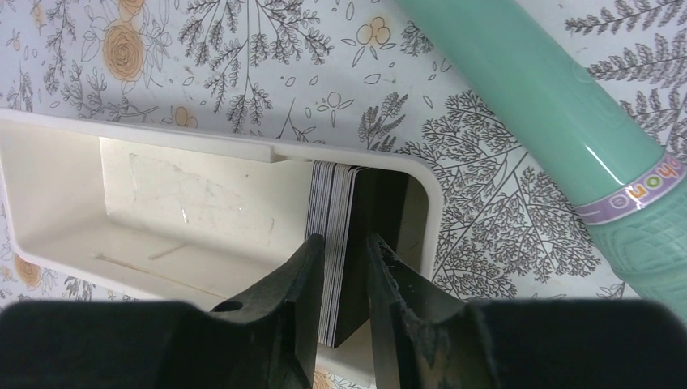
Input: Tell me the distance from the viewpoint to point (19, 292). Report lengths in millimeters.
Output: 364 mm
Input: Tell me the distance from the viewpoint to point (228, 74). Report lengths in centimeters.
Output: 21.5 cm
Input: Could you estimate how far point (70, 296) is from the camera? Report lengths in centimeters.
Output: 33.2 cm
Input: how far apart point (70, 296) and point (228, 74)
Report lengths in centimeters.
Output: 28.2 cm
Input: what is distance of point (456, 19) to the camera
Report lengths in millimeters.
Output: 140 mm
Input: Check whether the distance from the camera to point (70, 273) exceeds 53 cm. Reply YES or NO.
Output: NO
